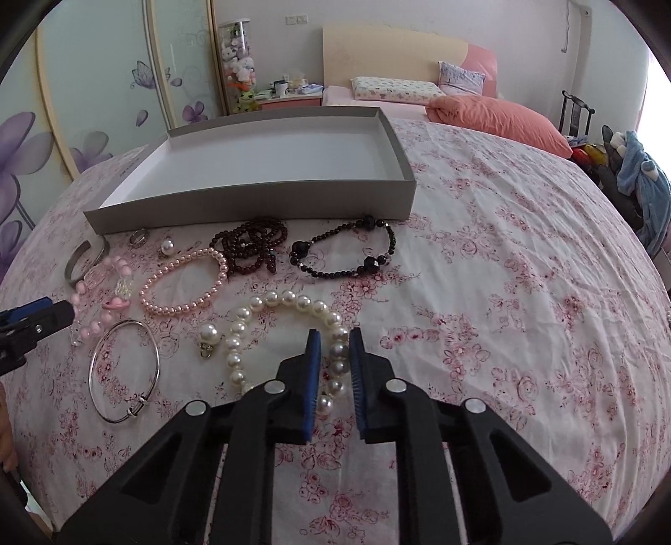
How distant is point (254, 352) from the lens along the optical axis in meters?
0.125

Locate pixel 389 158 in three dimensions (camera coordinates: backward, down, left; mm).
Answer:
(-234, -112, -54)

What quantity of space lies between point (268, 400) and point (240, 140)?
33.1 cm

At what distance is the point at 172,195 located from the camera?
164 mm

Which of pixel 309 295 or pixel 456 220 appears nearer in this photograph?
pixel 309 295

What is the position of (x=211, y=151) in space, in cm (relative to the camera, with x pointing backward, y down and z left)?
(-28.7, -15.9, 16.2)

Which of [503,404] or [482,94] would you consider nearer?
[503,404]

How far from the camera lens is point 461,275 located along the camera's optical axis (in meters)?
0.154

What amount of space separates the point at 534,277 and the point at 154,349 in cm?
26.0

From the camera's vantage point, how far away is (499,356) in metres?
0.118

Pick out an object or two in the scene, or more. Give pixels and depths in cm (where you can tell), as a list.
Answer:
- loose pearl earring [208, 336]: 12.1 cm
- gray tray [252, 206]: 17.6 cm
- floral bedspread [503, 294]: 14.3 cm
- white pearl bracelet [289, 300]

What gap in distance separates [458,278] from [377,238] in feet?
0.201

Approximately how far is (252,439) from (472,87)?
2359 millimetres

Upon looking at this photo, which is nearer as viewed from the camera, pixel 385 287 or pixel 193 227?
pixel 385 287

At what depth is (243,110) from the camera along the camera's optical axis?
1691mm

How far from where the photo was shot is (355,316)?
0.453 ft

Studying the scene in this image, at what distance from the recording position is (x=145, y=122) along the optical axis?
3.044 ft

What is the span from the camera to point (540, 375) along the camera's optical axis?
4.18 inches
